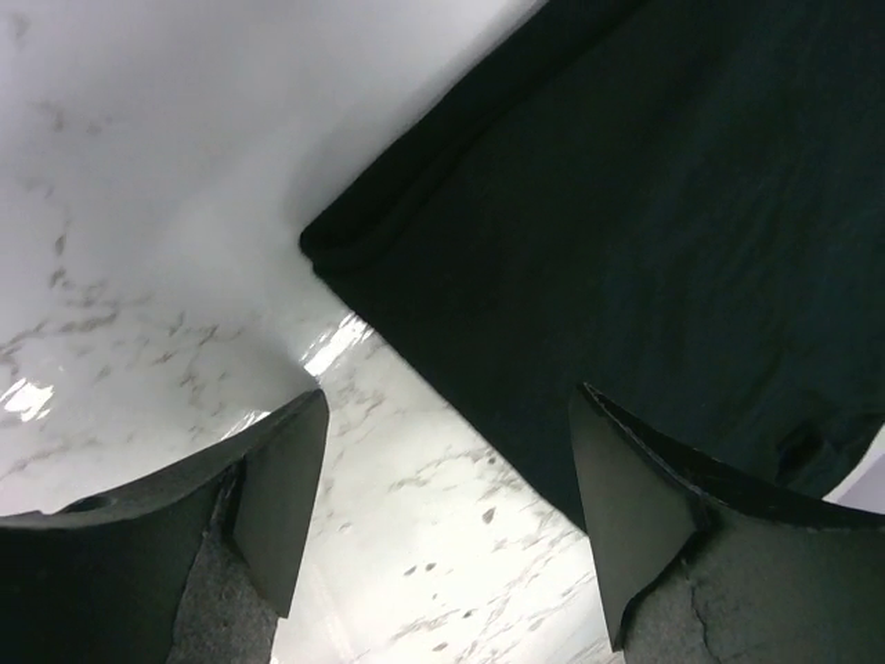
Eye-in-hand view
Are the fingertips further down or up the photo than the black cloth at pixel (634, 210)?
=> Down.
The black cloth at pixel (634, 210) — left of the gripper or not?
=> No.
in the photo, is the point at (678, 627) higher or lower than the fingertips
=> Lower.
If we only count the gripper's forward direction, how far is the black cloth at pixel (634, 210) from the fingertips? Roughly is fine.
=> 0.06 m.
